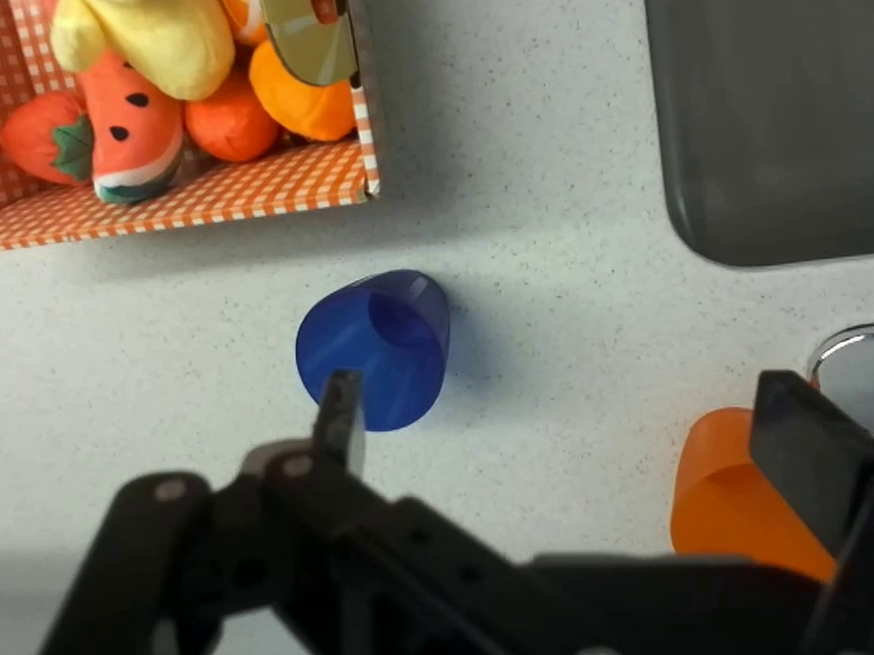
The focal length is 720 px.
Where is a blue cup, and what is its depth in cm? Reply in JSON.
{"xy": [375, 327], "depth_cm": 42.7}
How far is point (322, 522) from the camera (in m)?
0.101
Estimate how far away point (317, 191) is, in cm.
32.3
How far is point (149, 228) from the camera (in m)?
0.346
